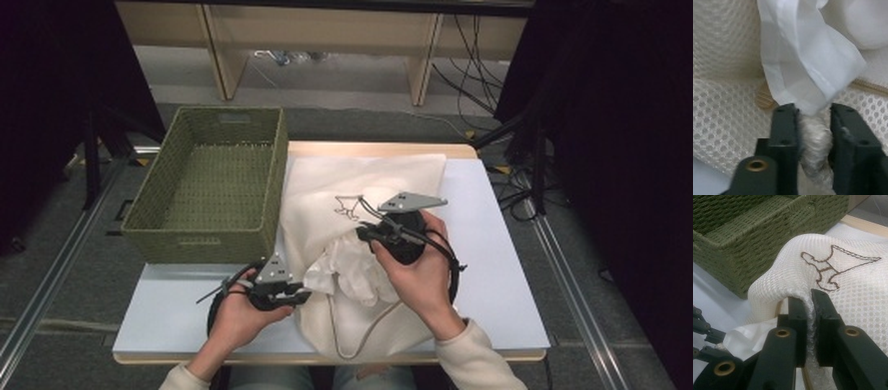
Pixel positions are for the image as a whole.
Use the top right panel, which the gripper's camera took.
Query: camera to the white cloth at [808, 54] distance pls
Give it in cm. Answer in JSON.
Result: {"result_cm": 9.5}
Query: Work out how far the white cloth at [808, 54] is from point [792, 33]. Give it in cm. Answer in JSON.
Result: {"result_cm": 1.0}
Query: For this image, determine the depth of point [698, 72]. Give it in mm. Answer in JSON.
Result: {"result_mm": 144}
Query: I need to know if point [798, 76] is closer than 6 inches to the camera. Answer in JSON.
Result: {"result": true}
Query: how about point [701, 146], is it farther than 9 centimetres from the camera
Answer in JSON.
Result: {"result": true}
